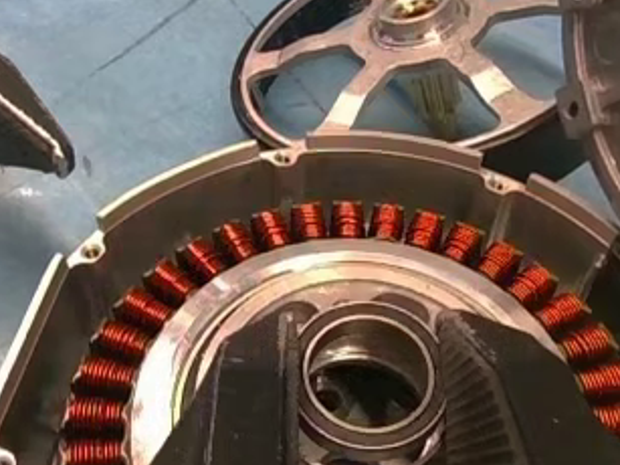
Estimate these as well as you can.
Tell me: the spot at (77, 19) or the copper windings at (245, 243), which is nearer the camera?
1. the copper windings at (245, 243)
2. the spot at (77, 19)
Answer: 1
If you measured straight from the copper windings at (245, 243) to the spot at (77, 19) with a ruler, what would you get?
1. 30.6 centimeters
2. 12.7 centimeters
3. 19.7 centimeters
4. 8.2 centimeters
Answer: 2
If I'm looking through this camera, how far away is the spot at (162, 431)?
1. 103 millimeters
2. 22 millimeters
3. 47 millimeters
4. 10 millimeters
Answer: 1
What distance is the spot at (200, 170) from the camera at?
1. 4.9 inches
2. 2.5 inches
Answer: 1
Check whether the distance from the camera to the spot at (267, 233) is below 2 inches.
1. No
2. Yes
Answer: 1
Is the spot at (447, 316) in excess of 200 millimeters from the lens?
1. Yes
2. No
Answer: 2
